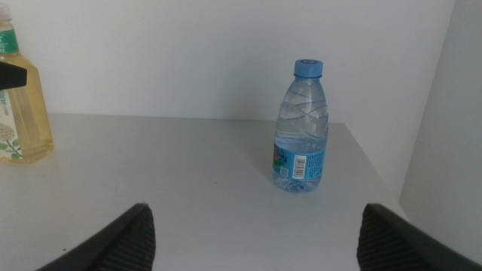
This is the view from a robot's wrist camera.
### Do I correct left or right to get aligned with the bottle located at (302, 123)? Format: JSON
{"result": "right"}

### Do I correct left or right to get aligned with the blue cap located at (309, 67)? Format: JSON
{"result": "right"}

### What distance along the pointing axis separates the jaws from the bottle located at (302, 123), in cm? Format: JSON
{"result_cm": 28}

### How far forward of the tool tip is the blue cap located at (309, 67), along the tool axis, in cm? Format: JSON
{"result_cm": 28}

